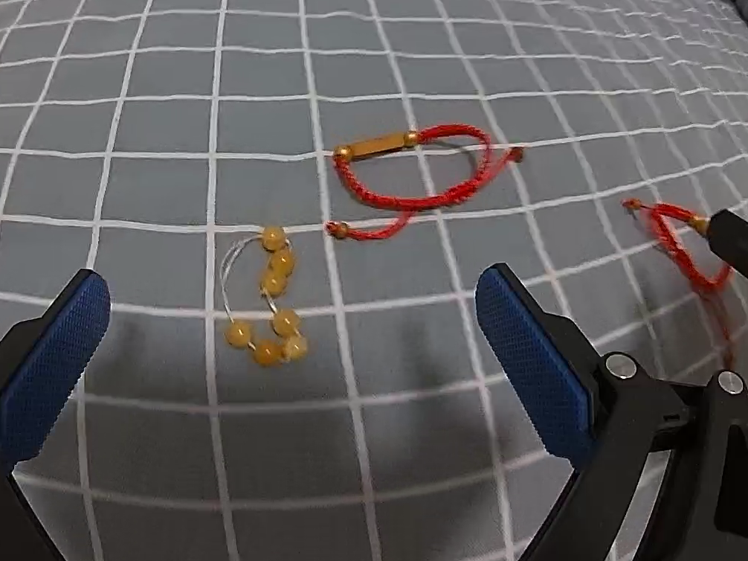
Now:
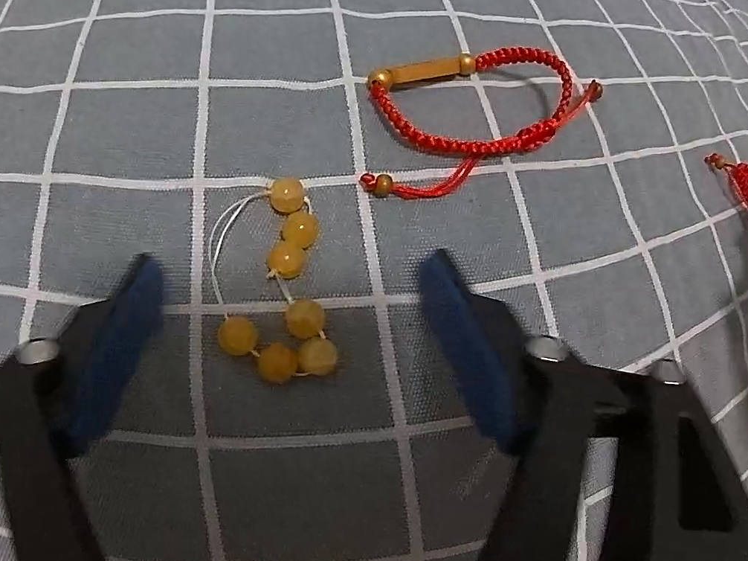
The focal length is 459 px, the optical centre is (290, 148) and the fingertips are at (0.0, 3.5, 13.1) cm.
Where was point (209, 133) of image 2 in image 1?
[217, 193]
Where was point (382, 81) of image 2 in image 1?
[344, 154]
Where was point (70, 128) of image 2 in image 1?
[112, 186]
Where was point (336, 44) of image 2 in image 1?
[311, 124]
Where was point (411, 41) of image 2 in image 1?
[370, 119]
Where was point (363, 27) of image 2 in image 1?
[333, 109]
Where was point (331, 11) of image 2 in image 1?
[308, 97]
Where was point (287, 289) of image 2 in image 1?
[273, 302]
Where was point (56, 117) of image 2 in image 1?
[101, 178]
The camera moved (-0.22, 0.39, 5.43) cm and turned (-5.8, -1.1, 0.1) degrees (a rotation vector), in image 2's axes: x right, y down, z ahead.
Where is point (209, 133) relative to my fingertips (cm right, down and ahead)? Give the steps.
Match in image 1: (217, 193)
Lens distortion: small
With the camera's turn undone = (217, 193) rotated by (5.8, 1.1, -0.1) degrees = (226, 146)
Shift in x = 226 - 209 = 17 px
Pixels from centre = 226 - 290 = -64 px
Depth = (focal length * move right - pixels from centre * move ahead) / shift = (459 * (-0.22) - (-64) * 5.43) / 17 = (-100.98 - (-347.52)) / 17 = 246.54 / 17 = 14.5 cm
Right of the camera = (x - centre x) * depth / focal length = (209 - 290) * 14.5 / 459 = -2.6 cm
Down from the camera = (y - centre y) * depth / focal length = (133 - 148) * 14.5 / 459 = -0.5 cm
From the fingertips = (right, down, depth) - fingertips = (-2.6, -0.5, 14.5) - (0.0, 3.5, 13.1) = (-2.6, -4.0, 1.4) cm
If I closed now, would that point be between the fingertips? no
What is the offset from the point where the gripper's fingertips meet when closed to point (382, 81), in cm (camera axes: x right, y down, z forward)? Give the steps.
Match in image 1: (344, 154)
Lens distortion: small
With the camera's turn undone = (344, 154) rotated by (5.8, 1.1, -0.1) degrees = (353, 107)
Shift in x = 353 - 382 = -29 px
Pixels from centre = 353 - 290 = 63 px
Depth = (focal length * move right - pixels from centre * move ahead) / shift = (459 * (-0.22) - 63 * 5.43) / (-29) = (-100.98 - 342.09) / (-29) = -443.07 / (-29) = 15.3 cm
Right of the camera = (x - centre x) * depth / focal length = (382 - 290) * 15.3 / 459 = 3.1 cm
Down from the camera = (y - centre y) * depth / focal length = (81 - 148) * 15.3 / 459 = -2.2 cm
From the fingertips = (right, down, depth) - fingertips = (3.1, -2.2, 15.3) - (0.0, 3.5, 13.1) = (3.1, -5.7, 2.2) cm
If I closed now, would that point be between the fingertips? no
